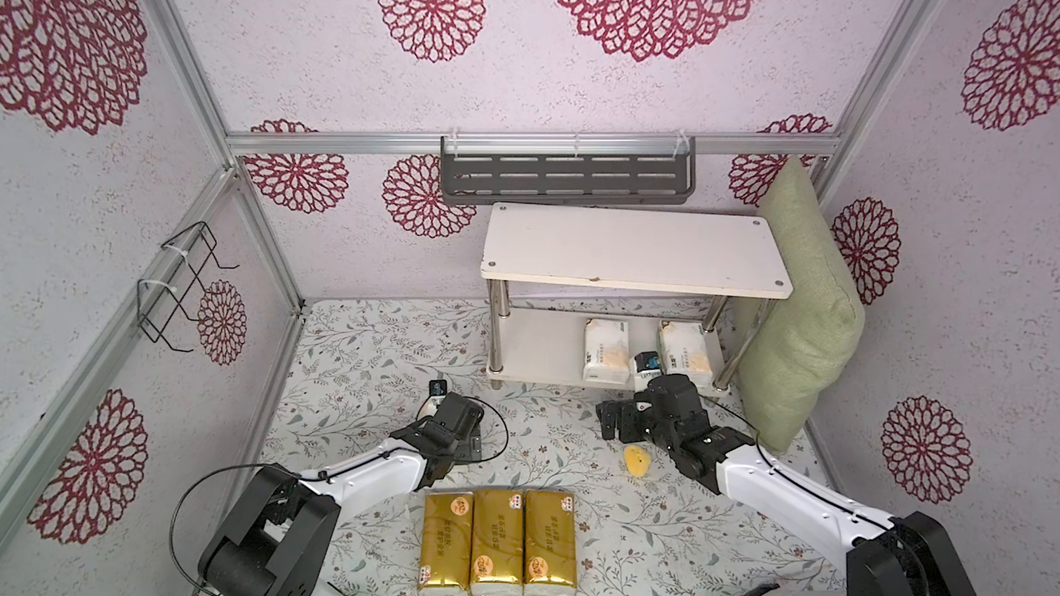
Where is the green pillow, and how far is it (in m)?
(797, 343), 0.775 m
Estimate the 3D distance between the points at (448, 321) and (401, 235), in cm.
23.2
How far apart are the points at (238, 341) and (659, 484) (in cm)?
90.8
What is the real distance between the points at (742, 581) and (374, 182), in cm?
102.7
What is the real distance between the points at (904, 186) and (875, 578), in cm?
72.2
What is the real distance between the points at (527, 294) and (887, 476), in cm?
83.3
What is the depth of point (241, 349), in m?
1.05
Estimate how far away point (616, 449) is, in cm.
97.7
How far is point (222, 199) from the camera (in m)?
0.92
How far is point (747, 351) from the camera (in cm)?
89.6
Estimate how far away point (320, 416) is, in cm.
102.4
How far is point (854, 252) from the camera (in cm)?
95.4
